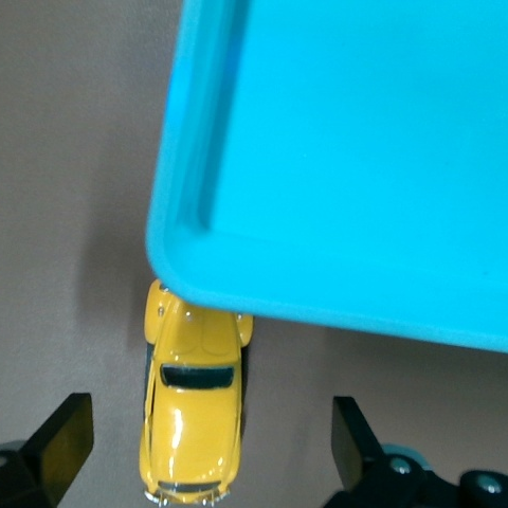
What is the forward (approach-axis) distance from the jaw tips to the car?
0.8 cm

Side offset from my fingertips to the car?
Left by 0.9 cm

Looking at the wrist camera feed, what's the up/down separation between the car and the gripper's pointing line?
Down by 0.6 cm

